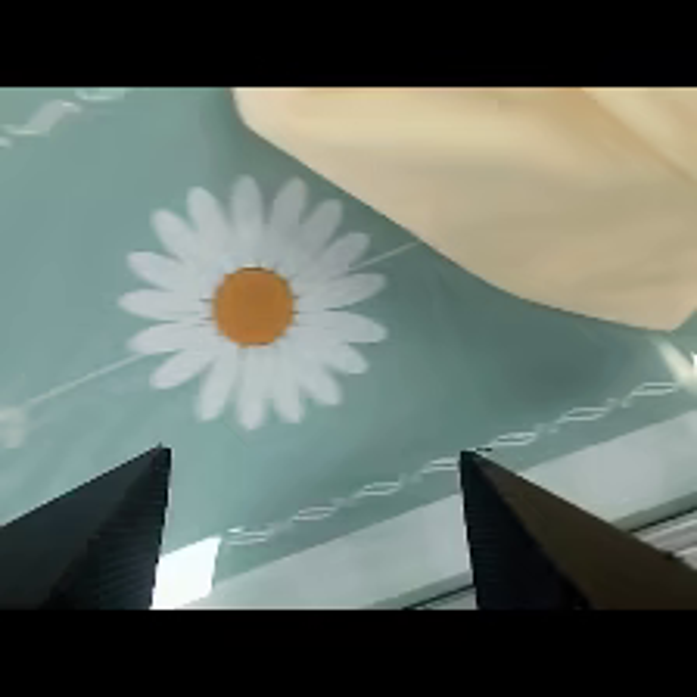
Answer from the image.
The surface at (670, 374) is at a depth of 0.359 metres.
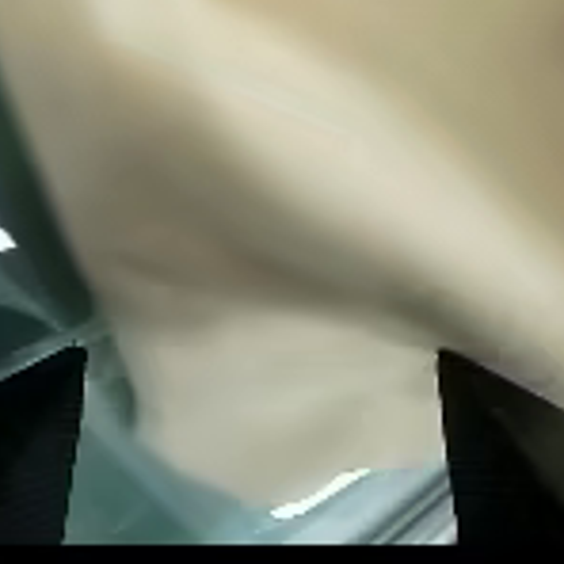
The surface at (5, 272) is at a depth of 0.147 metres.
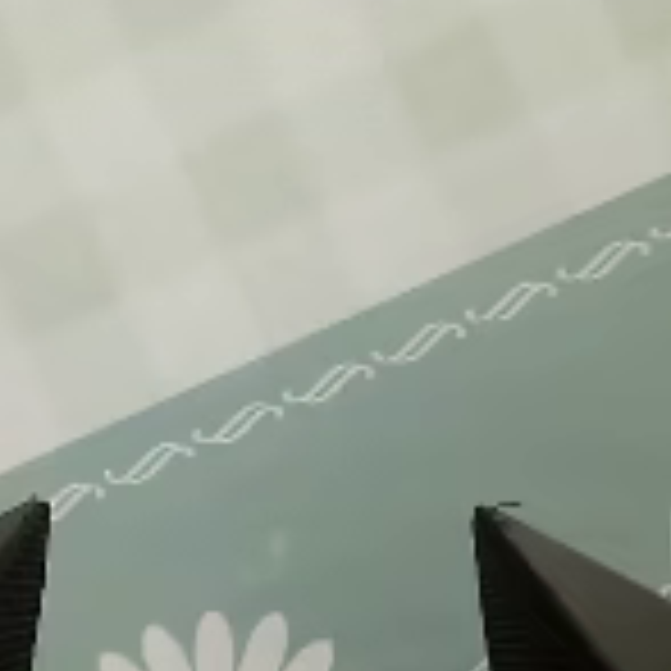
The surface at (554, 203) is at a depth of 0.390 metres.
